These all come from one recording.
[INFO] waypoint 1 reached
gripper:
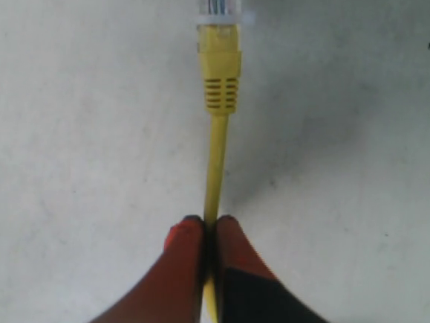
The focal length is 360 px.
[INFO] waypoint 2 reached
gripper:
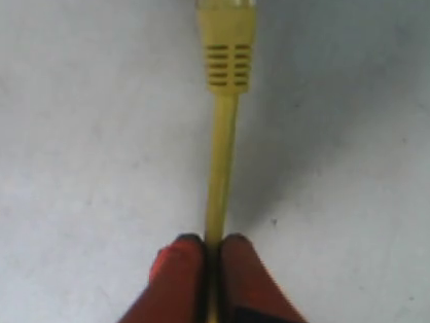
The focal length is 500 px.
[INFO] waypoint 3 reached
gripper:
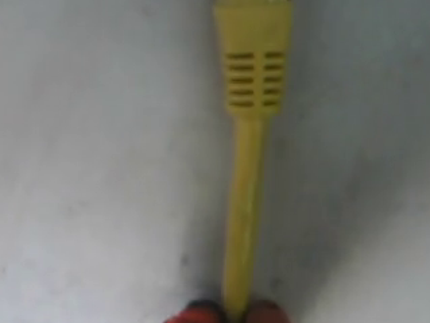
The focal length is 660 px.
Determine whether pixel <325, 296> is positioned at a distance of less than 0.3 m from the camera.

yes

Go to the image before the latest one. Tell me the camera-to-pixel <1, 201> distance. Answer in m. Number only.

0.133

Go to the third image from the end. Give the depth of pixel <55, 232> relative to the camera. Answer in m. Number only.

0.149

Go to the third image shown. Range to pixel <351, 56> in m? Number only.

0.116

